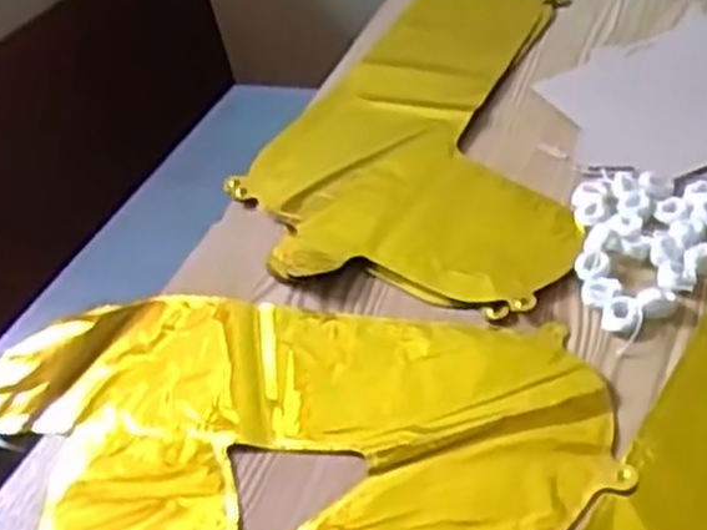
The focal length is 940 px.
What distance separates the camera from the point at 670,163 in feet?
2.056

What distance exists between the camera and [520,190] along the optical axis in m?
0.619

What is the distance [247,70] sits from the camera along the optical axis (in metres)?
1.217

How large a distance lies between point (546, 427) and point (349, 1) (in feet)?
2.660

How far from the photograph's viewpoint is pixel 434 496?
0.450 m

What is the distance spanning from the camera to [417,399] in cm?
49.7

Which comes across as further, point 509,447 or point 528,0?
point 528,0

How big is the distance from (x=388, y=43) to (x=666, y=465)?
0.487 m

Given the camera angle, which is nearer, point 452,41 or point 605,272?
point 605,272

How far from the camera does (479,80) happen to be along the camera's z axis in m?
0.751

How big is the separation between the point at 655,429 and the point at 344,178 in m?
0.303

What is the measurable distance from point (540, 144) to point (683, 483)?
1.025ft

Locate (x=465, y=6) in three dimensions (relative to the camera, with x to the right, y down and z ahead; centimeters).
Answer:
(10.2, -23.5, 84.8)

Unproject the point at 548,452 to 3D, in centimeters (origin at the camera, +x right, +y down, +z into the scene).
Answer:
(9.6, 9.3, 45.7)

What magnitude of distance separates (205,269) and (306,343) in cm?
11.2

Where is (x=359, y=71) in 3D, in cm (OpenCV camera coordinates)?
(0.6, -16.0, 77.7)

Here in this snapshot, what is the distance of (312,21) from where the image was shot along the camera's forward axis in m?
1.166

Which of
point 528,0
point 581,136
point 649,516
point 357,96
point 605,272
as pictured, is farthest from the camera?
point 528,0

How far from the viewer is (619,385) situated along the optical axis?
1.583 feet

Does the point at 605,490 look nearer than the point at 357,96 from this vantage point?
Yes

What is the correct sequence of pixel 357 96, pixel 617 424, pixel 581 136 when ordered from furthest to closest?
pixel 357 96, pixel 581 136, pixel 617 424

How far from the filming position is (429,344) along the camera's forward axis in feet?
1.746
